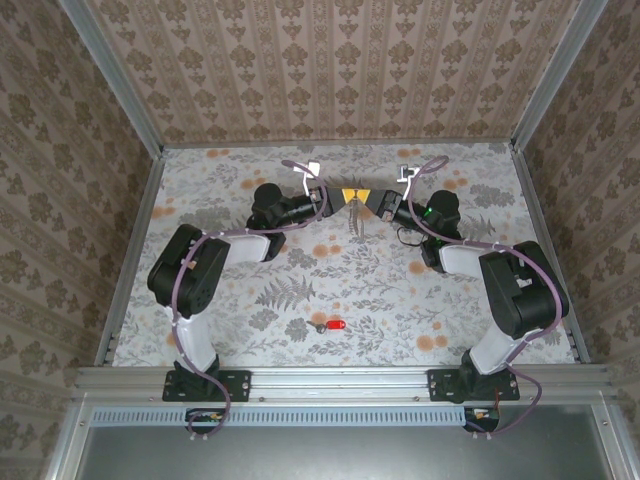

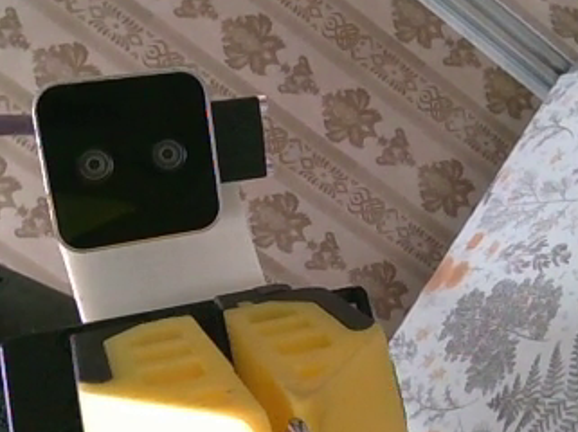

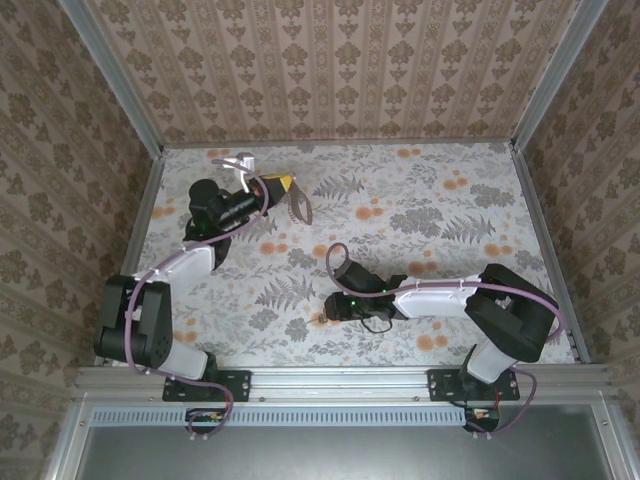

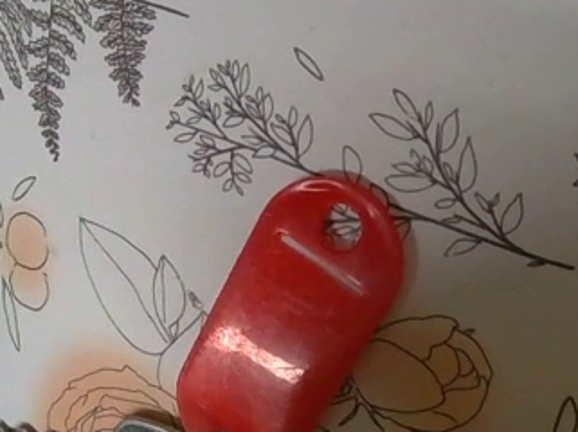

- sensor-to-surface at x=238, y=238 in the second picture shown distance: 18.9 centimeters
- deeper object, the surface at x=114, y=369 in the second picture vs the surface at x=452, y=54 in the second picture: the surface at x=452, y=54 in the second picture
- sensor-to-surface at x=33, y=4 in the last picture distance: 11.7 centimeters
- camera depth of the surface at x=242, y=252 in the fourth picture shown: 10.2 centimeters
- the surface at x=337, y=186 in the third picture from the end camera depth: 78.8 centimeters
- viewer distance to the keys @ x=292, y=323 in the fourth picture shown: 9.7 centimeters
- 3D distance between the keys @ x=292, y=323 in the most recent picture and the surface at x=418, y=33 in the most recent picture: 4.2 centimeters
